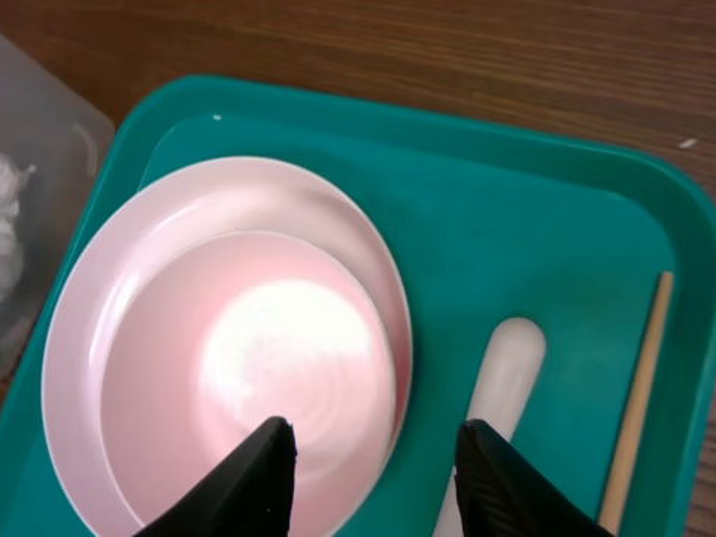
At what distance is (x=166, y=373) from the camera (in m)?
0.234

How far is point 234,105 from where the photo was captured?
0.261 meters

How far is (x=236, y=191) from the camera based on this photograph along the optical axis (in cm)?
24.3

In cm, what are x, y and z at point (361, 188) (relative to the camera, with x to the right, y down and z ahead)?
(0.2, -3.9, 23.5)

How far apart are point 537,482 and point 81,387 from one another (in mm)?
246

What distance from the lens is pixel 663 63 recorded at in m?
0.210

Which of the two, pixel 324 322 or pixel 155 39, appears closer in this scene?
pixel 324 322

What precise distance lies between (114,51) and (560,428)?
0.331 metres

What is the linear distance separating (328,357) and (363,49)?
0.528 feet

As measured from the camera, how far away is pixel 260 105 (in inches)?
9.98

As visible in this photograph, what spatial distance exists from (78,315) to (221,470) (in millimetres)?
214

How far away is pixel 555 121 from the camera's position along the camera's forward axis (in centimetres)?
21.8

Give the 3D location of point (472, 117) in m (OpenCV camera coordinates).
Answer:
(0.055, -0.073, 0.230)

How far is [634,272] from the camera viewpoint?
0.632 ft

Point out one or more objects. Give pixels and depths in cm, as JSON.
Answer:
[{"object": "bowl", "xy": [273, 366], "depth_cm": 22.4}]

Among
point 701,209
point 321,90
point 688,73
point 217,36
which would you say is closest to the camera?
point 701,209

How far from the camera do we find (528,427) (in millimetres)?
191

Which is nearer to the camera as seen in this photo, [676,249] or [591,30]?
[676,249]
